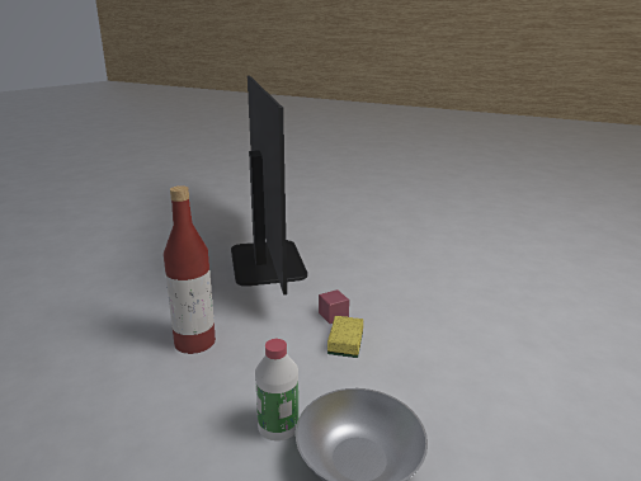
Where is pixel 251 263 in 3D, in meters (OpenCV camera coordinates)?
(-0.168, 0.056, 1.203)

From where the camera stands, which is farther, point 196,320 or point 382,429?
point 196,320

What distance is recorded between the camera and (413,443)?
67.8cm

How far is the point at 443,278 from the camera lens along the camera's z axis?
116.2cm

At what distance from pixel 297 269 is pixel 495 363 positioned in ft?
1.603

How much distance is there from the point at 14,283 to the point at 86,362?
40.5cm

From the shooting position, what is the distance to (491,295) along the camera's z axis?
1.094 meters

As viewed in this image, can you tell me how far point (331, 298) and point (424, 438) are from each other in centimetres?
37.3

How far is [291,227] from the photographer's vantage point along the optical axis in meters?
1.438

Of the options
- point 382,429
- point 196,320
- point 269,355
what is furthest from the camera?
point 196,320

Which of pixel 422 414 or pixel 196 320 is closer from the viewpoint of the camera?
pixel 422 414

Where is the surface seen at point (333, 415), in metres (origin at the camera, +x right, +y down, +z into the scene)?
(0.018, 0.255, 0.728)

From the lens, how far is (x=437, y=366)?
870 mm

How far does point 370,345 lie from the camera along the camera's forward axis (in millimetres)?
921

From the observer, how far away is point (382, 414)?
72.9 centimetres

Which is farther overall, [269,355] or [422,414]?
[422,414]

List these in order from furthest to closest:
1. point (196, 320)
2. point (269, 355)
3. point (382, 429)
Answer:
point (196, 320) → point (382, 429) → point (269, 355)

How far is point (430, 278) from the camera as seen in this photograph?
1161mm

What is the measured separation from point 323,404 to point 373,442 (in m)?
0.087

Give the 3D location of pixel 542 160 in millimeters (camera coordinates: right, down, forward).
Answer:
(966, -348, 2155)

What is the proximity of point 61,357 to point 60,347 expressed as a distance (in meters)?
0.034

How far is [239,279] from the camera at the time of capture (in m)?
1.126

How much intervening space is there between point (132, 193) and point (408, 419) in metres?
1.350
